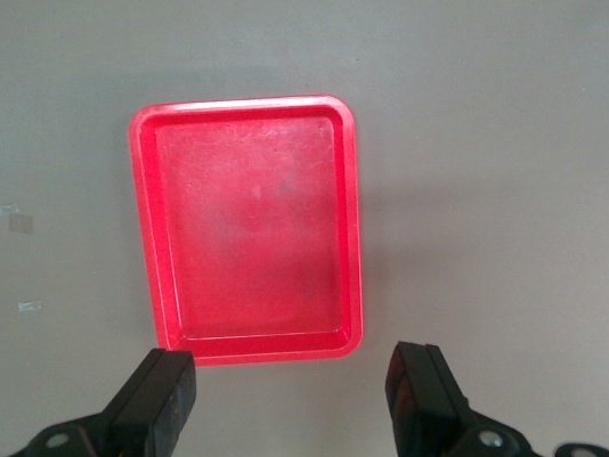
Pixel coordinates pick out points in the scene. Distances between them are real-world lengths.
How much is the distance from the spot at [493, 374] to the spot at [544, 417]?
Answer:
About 109 mm.
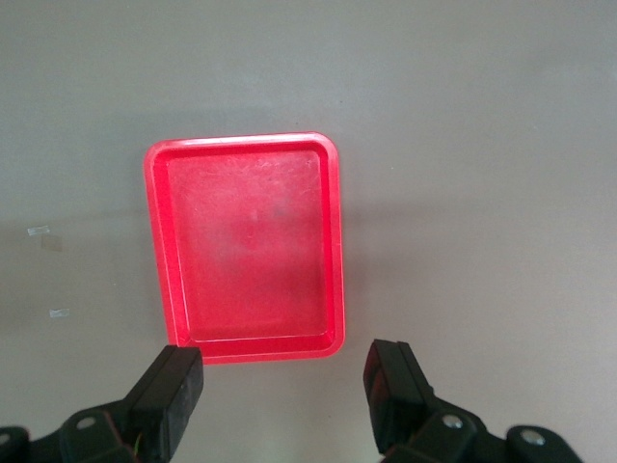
How much is the distance from the spot at [434, 421] to the spot at [67, 424]?
Answer:
About 139 mm.
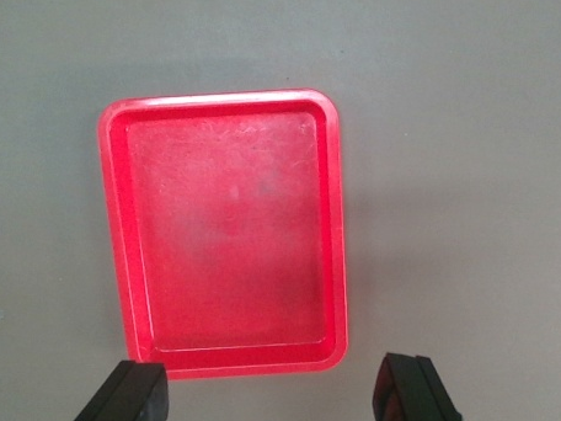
How much is the distance from the spot at [57, 200] to the spot at [252, 78]?
Answer:
About 273 mm.
